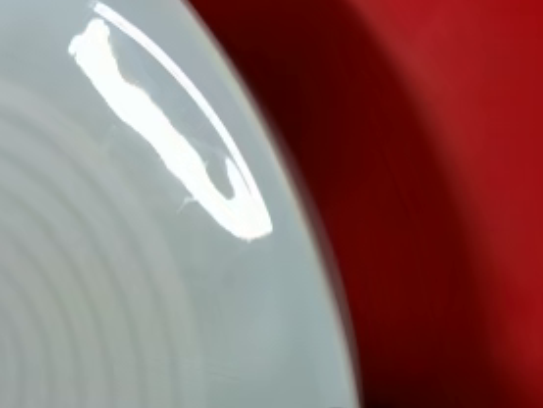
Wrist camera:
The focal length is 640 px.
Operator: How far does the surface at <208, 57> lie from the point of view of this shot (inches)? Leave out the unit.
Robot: 4.2
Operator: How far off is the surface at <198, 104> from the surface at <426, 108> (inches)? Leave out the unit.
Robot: 1.5
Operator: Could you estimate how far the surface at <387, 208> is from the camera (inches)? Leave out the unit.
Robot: 3.8
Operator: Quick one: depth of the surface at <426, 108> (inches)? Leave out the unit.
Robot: 3.6
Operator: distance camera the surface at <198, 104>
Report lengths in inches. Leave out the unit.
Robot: 4.3
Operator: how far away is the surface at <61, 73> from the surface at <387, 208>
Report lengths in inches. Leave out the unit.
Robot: 2.6
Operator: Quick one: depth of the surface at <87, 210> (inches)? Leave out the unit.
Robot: 4.9
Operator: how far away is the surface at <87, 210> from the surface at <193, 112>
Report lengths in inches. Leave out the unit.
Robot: 1.2
